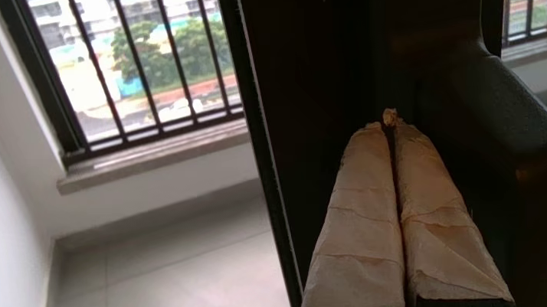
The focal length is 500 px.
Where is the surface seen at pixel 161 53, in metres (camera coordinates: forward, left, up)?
(1.641, 0.347, 0.316)

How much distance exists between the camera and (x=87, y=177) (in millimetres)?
1630

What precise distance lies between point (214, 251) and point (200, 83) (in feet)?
1.848

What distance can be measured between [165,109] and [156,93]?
0.068 metres

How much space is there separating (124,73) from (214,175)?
435mm

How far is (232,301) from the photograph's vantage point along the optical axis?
1.413 m

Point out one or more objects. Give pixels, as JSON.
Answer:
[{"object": "handle", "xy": [505, 192]}]

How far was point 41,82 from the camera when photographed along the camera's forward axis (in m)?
1.604

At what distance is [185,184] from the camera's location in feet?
5.716

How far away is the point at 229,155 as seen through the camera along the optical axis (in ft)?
5.720

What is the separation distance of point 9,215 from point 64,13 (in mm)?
587

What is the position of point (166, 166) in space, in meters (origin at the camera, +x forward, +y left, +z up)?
(1.693, 0.343, -0.044)

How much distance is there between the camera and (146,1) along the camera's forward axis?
60.60 inches

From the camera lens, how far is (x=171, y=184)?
1727 mm

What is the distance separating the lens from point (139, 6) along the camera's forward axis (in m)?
1.536
